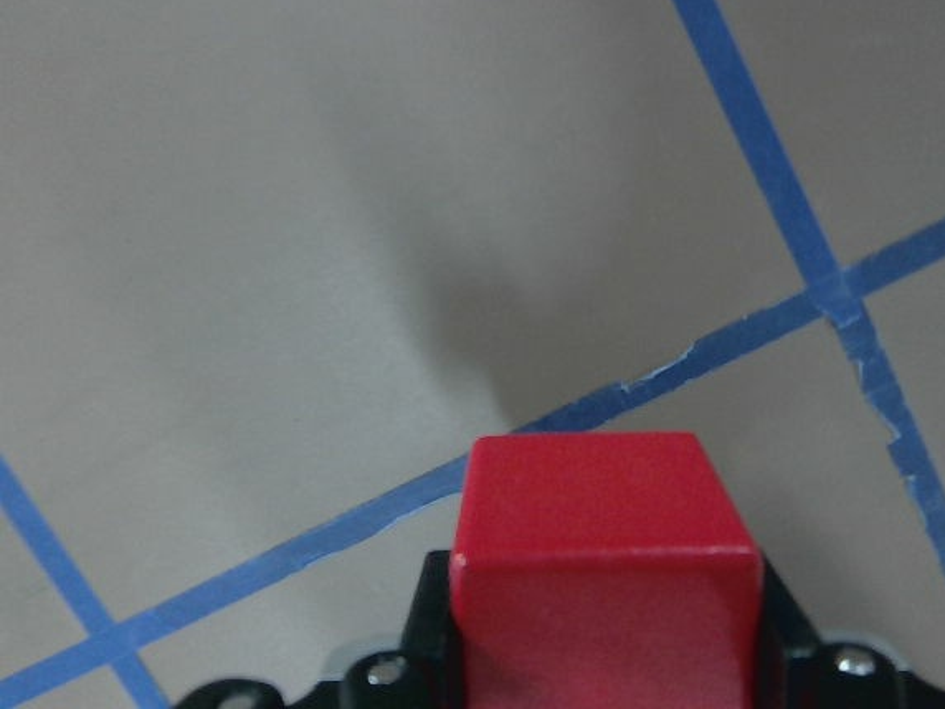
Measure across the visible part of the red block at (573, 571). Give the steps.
Physical span ≈ 4.9 cm
Endpoints: (451, 571), (762, 571)
Span in the image = 762 - 451 = 311 px
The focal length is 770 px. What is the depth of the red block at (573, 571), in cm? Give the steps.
Depth = focal length × physical span / span in the image = 770 × 4.9 / 311 = 12.1 cm
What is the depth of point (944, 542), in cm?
22.2
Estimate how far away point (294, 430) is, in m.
0.221
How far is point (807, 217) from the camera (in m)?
0.206
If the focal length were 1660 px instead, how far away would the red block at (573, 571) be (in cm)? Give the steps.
Depth = focal length × physical span / span in the image = 1660 × 4.9 / 311 = 26.2 cm
